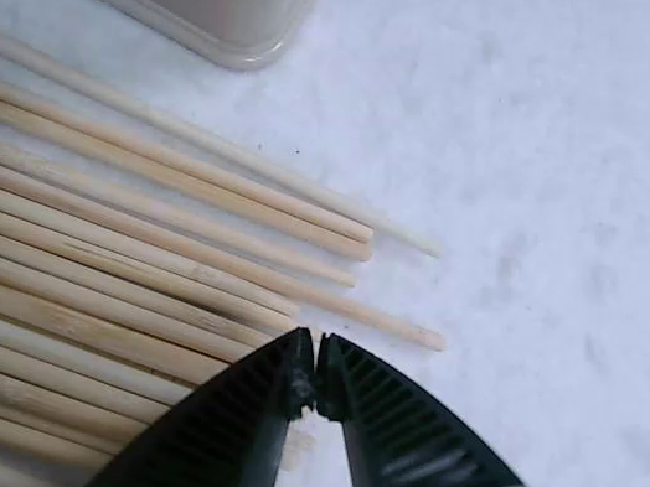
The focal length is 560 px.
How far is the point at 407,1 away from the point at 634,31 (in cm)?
10.6

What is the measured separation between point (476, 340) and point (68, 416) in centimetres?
12.3

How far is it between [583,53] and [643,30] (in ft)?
0.123

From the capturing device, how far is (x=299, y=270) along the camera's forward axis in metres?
0.175

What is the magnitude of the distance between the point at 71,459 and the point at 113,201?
0.230ft

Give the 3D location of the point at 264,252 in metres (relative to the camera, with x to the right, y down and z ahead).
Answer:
(-0.018, 0.003, 0.171)

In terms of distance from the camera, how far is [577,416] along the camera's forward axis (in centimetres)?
18.6

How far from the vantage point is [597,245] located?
208 millimetres

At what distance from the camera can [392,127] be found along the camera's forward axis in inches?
7.83

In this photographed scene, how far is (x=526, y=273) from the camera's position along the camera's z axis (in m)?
0.197

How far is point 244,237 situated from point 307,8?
0.085 m

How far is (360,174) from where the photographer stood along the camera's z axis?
0.190 m

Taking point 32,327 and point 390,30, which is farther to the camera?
point 390,30

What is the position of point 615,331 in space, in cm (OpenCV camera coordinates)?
(10.4, 3.1, 20.0)

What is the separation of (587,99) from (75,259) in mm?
198

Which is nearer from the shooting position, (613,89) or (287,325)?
(287,325)

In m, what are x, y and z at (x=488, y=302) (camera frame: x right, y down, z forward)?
(0.055, 0.020, 0.190)

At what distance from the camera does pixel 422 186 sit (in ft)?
0.641

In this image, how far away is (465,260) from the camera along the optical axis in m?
0.192

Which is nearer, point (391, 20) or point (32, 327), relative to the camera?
point (32, 327)

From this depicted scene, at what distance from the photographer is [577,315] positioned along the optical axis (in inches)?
7.78
